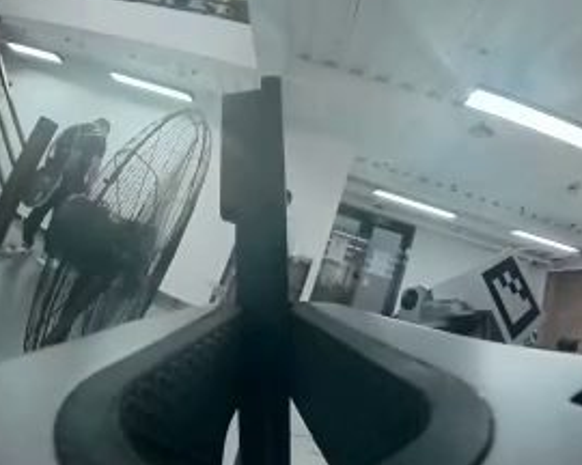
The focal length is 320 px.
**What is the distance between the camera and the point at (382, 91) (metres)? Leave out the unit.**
2.70

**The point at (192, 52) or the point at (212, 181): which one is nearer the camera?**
point at (192, 52)

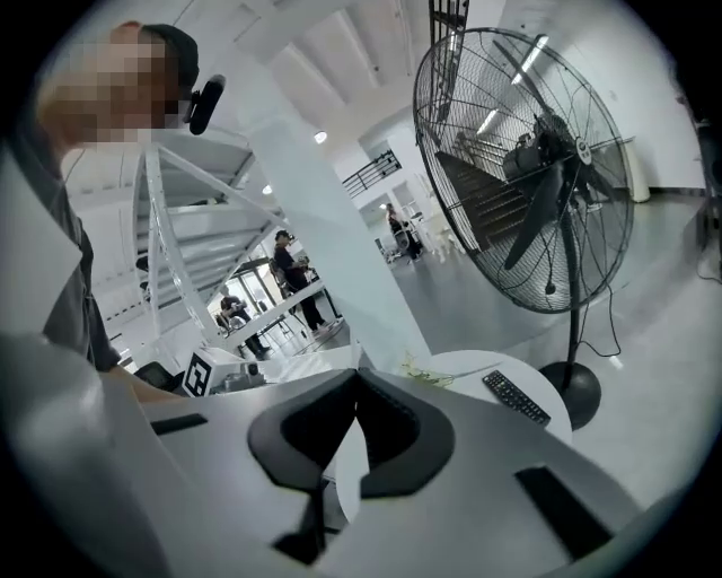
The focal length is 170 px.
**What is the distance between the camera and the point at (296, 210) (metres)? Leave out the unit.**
0.62

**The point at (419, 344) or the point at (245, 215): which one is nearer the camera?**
point at (245, 215)

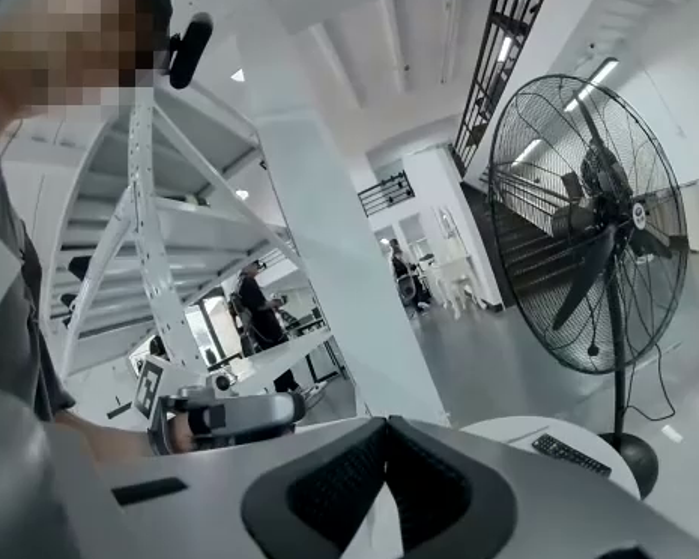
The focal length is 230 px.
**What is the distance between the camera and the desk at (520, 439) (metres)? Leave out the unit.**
0.33

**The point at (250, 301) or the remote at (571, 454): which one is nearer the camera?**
remote at (571, 454)

